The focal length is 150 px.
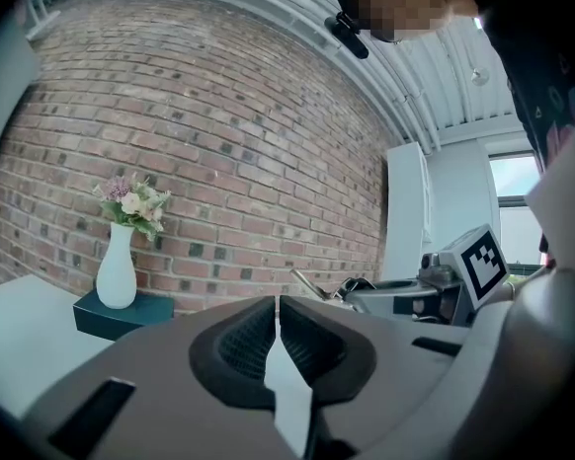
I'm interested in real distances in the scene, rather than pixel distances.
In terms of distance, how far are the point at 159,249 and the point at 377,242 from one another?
4.336 feet

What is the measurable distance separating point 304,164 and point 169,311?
2.476ft

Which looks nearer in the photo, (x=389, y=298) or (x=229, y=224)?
(x=389, y=298)

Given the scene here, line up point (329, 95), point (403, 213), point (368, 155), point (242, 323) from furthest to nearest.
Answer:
point (368, 155) > point (403, 213) > point (329, 95) > point (242, 323)

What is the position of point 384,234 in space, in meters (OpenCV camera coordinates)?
(0.836, 0.043, 1.171)

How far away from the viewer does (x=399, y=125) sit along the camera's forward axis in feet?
4.594

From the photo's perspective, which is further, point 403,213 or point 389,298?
point 403,213

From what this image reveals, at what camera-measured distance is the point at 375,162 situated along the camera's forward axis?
1093mm

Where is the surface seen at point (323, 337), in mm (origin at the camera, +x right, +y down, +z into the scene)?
(18, 52, 63)

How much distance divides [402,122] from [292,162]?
1.809 meters

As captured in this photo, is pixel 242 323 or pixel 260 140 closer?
pixel 242 323

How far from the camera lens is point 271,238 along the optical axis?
22.65 inches

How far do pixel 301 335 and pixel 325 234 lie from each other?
0.694 meters

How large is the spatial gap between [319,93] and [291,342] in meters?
1.156

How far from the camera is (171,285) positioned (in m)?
0.382

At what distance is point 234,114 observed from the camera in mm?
469

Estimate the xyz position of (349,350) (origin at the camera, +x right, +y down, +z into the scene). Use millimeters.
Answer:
(24, 46, 46)

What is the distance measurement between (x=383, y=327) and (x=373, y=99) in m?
2.034

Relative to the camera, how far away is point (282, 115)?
0.586 metres

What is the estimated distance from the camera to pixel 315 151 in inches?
27.64

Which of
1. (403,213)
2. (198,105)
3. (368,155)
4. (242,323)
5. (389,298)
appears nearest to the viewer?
(242,323)

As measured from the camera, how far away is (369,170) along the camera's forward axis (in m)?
1.011

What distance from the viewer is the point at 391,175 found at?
3.453 feet
